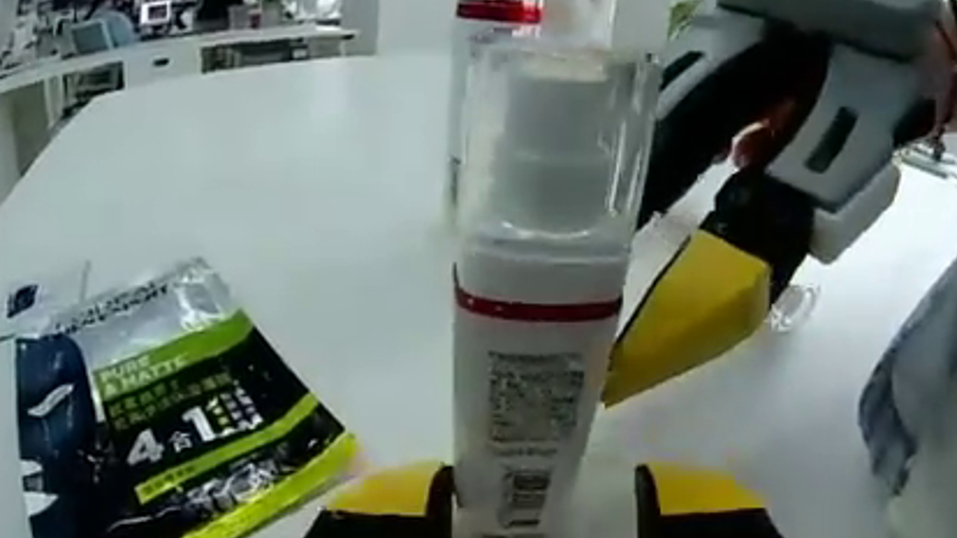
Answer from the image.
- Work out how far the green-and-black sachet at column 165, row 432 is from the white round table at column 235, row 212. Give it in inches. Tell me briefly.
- Roughly 7.2 in in a straight line.
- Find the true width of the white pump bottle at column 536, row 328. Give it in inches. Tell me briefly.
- Somewhere near 1.1 in.
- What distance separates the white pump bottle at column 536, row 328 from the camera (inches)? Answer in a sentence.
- It's roughly 3.1 in from the lens.
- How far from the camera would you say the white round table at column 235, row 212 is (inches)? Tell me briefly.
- Around 10.5 in.
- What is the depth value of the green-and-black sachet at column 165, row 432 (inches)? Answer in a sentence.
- The camera is 4.7 in from the green-and-black sachet at column 165, row 432.
